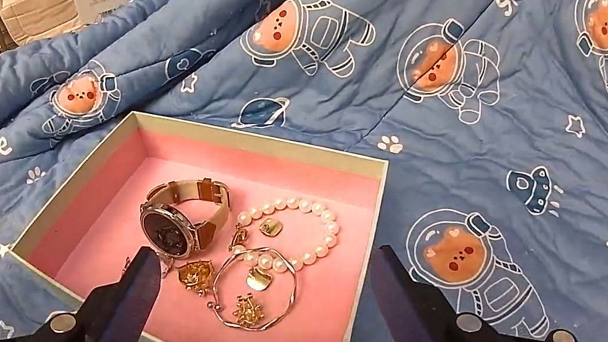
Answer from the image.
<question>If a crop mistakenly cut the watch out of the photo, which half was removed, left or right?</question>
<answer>left</answer>
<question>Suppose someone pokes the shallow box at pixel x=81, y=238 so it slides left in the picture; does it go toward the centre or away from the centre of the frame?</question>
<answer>away from the centre</answer>
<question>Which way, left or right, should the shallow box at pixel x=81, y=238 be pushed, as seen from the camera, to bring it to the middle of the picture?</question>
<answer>right</answer>
